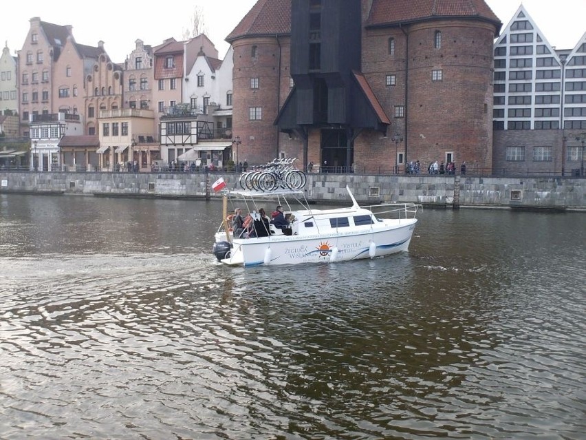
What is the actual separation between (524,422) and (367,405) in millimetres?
2673

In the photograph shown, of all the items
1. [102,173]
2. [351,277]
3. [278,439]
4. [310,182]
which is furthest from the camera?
[102,173]

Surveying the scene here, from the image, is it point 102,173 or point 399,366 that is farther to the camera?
point 102,173

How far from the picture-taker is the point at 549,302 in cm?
2030

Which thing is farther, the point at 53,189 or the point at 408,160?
the point at 53,189

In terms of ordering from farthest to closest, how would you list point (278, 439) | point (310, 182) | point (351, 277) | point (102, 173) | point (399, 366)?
point (102, 173), point (310, 182), point (351, 277), point (399, 366), point (278, 439)

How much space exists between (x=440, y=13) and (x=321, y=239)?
134ft

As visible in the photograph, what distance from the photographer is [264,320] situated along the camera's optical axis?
18.0 m

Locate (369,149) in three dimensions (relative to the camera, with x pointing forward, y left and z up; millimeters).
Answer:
(65250, -7241, 6750)

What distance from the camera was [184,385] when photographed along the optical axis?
13.1m

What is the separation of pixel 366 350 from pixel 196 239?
19008mm

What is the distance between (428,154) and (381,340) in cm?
4794

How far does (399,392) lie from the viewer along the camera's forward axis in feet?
42.3

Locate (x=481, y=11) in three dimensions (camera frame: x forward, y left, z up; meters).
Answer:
(61.84, -16.99, 18.82)

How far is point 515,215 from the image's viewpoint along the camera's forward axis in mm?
48094

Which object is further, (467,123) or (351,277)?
(467,123)

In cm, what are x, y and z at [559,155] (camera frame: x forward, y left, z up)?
(6353, -2472, 593)

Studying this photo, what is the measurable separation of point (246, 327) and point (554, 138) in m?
54.2

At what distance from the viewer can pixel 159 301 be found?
65.6 feet

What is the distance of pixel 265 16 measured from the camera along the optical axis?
70.2m

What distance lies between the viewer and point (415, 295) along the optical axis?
69.9 ft

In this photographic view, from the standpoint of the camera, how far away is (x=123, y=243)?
31641 millimetres

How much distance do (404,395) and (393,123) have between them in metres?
53.5
